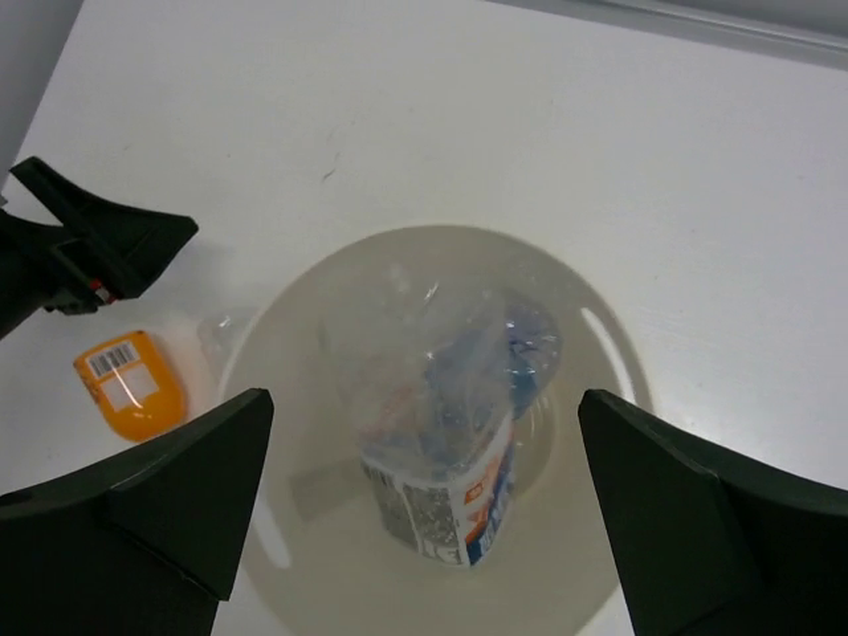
Q1. how far is the orange bottle near 137,391 in front of gripper along the direction its pointing
A1. 16.6 cm

Q2. To get my fingers lined up with the orange bottle near 137,391, which way and how far do I move sideways?
A2. 24.7 cm left

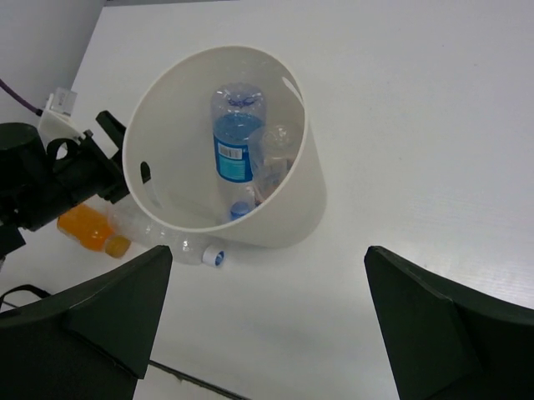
Q3. how far is the blue label near 232,160 in front of gripper along the direction its pointing
A3. 21.1 cm

Q4. To get my fingers lined up with the blue label near 232,160, which way and how far do I move sideways?
A4. 4.3 cm left

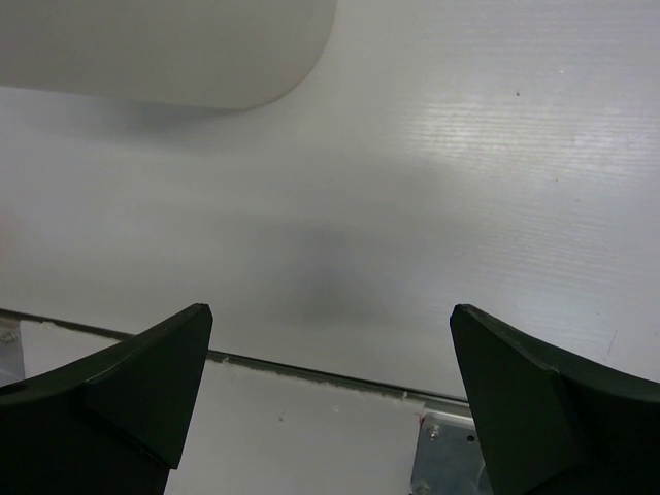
Q5. To get my fingers lined up with the metal bracket near 450,466, which way and how far do I move sideways?
A5. 9.1 cm right

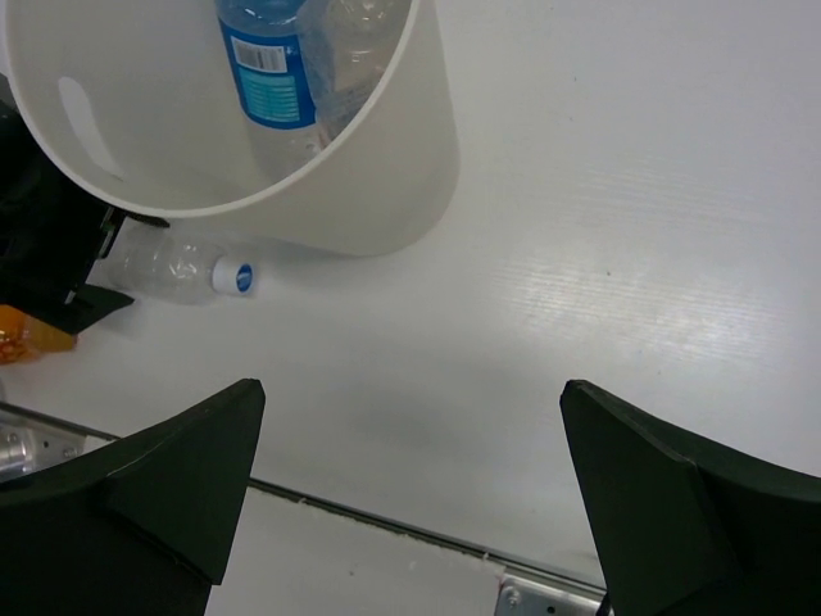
Q6. To get my fingers lined up with the blue label near 266,63, which way and how far do I move sideways?
A6. 8.2 cm left

